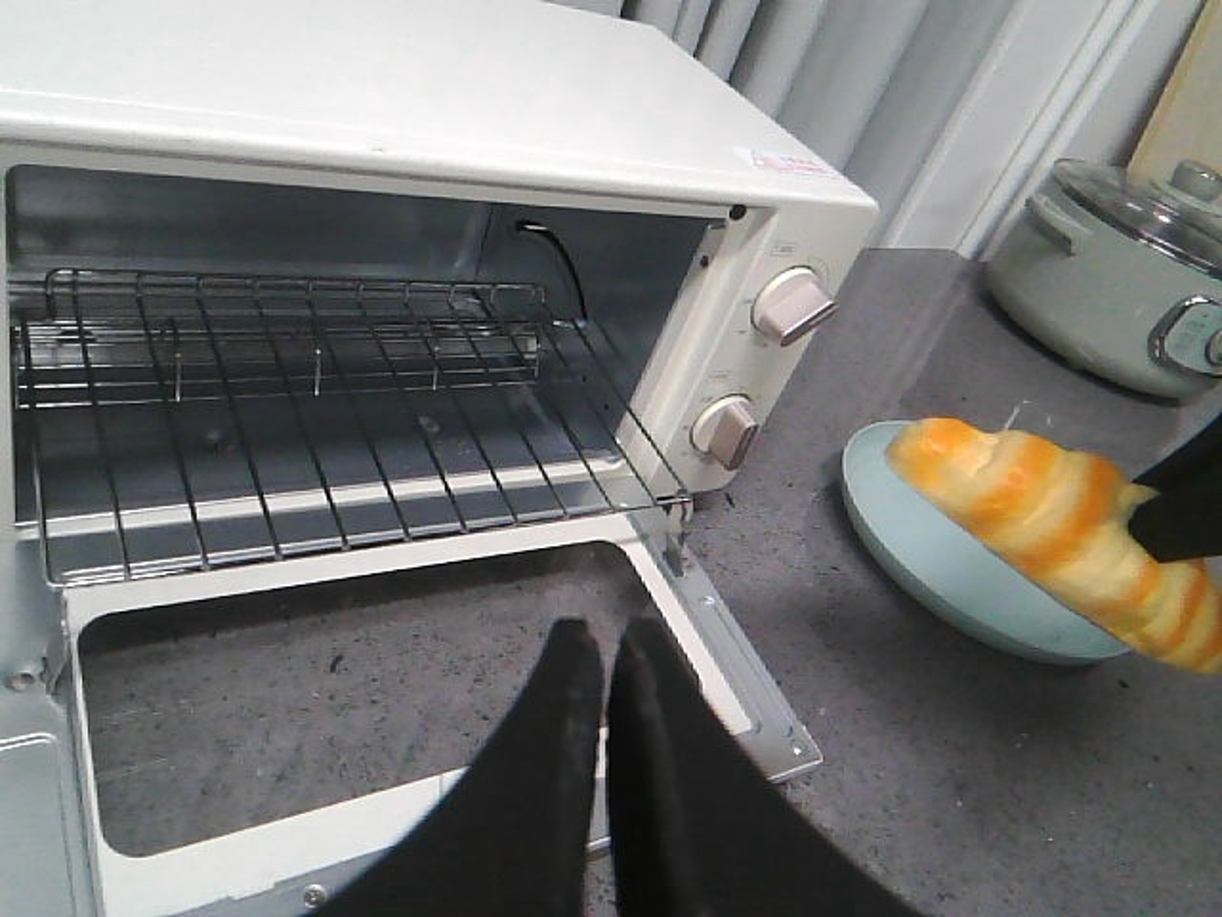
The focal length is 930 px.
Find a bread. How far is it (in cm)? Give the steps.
Location: (1051, 507)
Opposite edges: (1037, 583), (1116, 468)
Apparent size = sqrt((1116 - 1037)**2 + (583 - 468)**2) = 140 px
Real size ~ 4.9 cm
Depth = focal length * real size / apparent size = 930 * 4.9 / 140 = 32.5 cm
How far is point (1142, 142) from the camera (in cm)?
100.9
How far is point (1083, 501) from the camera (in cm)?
32.8
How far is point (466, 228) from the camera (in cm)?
55.4
